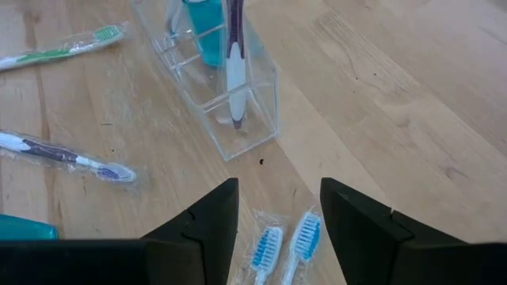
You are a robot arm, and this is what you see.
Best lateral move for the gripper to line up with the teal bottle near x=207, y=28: left.
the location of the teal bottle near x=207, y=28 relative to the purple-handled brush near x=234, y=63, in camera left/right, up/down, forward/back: 26 mm to the left, 43 mm up and 37 mm forward
